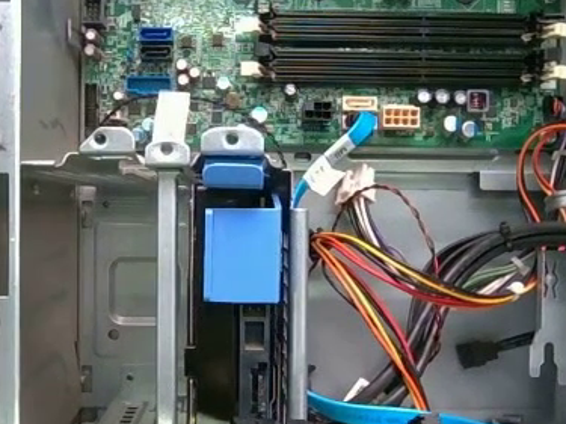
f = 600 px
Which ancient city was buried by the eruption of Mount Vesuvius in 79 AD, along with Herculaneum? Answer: Pompeii was buried by that eruption.
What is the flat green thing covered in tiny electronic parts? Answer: It's a circuit board, the motherboard of a computer.
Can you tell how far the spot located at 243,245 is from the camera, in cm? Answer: About 16.4 cm
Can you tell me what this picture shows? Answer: It shows the inside of an opened computer, with a green motherboard at the top, a blue plastic piece in a drive bay, and bundles of colourful cables on the right.
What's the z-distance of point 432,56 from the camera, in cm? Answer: About 30.5 cm
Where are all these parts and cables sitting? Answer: They're inside an open grey metal computer case.
